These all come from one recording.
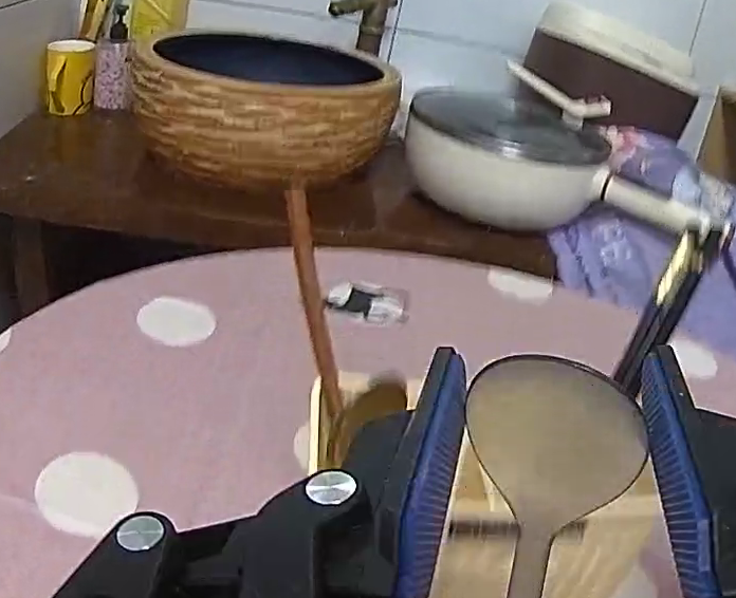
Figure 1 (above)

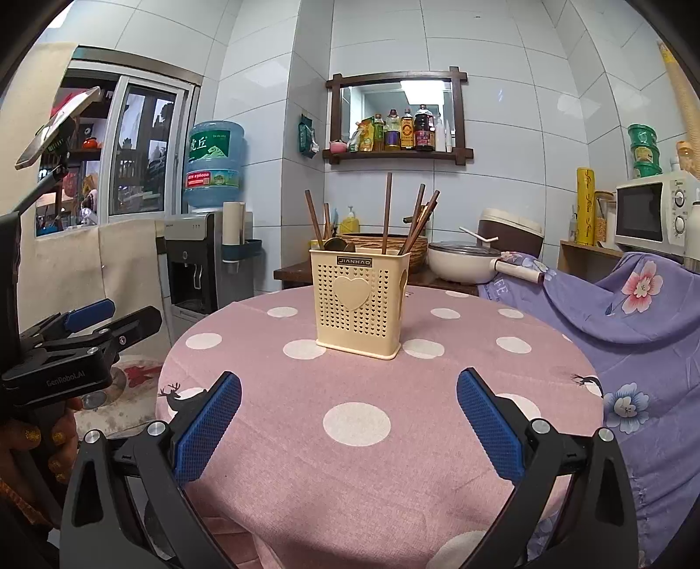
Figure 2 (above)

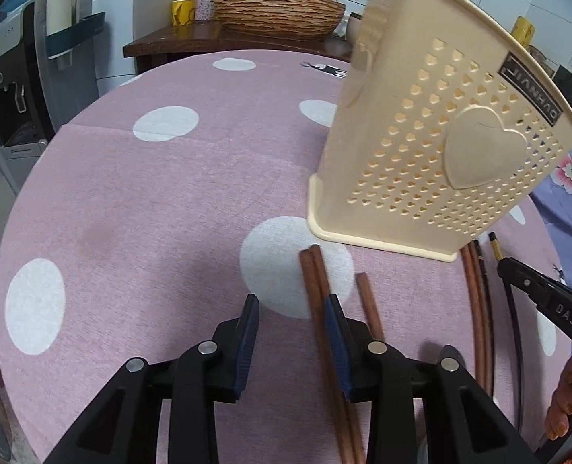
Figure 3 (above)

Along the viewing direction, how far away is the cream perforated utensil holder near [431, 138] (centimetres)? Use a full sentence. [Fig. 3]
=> Along the camera's viewing axis, the cream perforated utensil holder near [431, 138] is 9.0 cm out.
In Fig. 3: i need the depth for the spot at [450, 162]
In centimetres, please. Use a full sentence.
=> The spot at [450, 162] sits 9.8 cm from the camera.
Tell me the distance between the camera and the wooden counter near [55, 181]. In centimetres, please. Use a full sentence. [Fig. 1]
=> The wooden counter near [55, 181] appears at a camera distance of 74.5 cm.
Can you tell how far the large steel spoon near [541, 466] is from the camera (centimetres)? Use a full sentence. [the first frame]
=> Measured from the camera, the large steel spoon near [541, 466] is 11.6 cm away.
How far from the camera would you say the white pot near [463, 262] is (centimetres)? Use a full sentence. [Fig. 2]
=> The distance between the lens and the white pot near [463, 262] is 83.5 cm.
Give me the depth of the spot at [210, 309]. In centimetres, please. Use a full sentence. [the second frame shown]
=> The distance from the camera to the spot at [210, 309] comes out to 99.2 cm.
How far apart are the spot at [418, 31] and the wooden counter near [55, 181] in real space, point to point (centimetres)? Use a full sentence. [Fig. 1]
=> The vector from the spot at [418, 31] to the wooden counter near [55, 181] has a length of 68.1 cm.
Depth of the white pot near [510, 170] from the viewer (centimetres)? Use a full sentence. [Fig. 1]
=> Relative to the camera, the white pot near [510, 170] sits at a depth of 75.6 cm.
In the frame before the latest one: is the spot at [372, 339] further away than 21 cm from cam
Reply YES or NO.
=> YES
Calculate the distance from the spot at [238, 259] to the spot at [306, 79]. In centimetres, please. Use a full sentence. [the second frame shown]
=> The spot at [238, 259] and the spot at [306, 79] sit about 98.2 cm from each other.
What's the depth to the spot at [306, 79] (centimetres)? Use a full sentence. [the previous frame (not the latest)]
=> The spot at [306, 79] lies at roughly 102.6 cm from the camera.
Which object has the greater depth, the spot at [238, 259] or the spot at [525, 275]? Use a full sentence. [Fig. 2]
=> For the spot at [238, 259] versus the spot at [525, 275], the deeper object is the spot at [238, 259].
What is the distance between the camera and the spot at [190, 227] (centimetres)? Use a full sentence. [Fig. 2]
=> Relative to the camera, the spot at [190, 227] sits at a depth of 90.3 cm.
